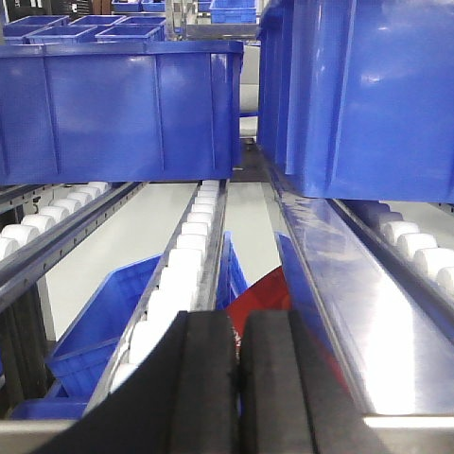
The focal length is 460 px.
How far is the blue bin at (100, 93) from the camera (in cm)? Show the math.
True size ~ 16.9 cm
Opposite edges: (99, 43), (102, 180)
Apparent size = sqrt((102 - 99)**2 + (180 - 43)**2) = 137 px
Depth = focal length * true size / apparent size = 460 * 16.9 / 137 = 56.7 cm
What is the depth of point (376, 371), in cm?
18.8
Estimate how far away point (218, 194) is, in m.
0.556
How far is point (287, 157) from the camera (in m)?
0.438
